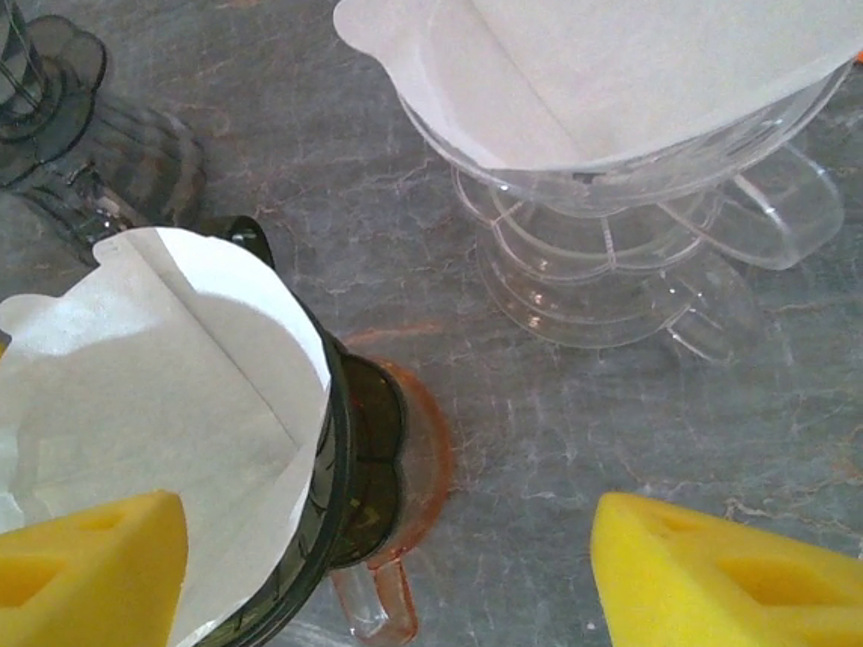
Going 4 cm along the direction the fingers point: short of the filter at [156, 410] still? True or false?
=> True.
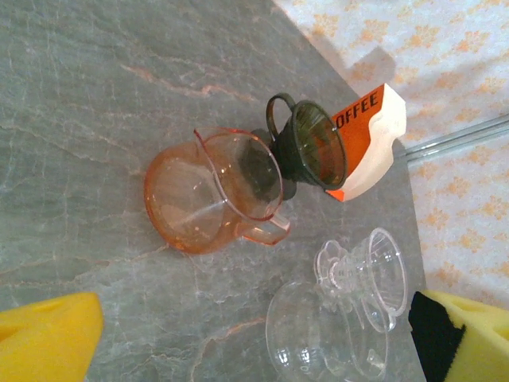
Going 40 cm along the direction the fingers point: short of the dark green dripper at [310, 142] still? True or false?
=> False.
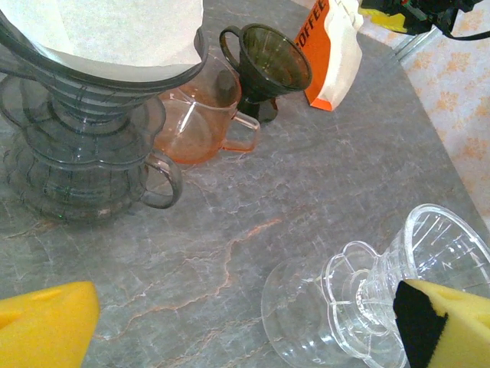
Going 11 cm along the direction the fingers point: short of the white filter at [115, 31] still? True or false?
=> False.
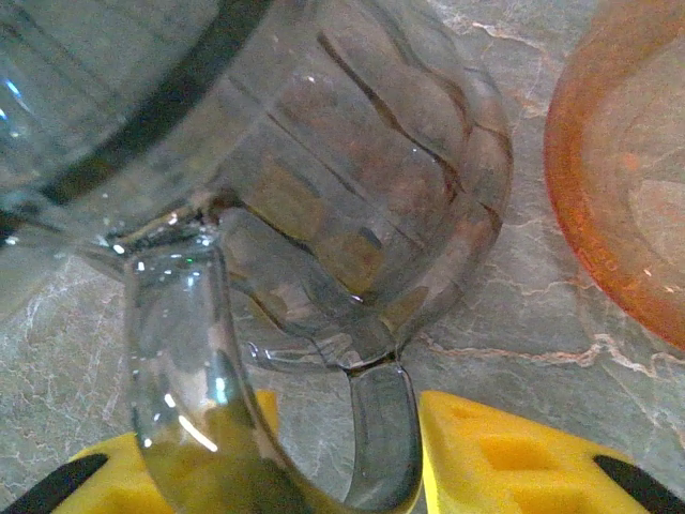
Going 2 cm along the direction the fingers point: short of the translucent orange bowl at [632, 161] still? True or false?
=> True.
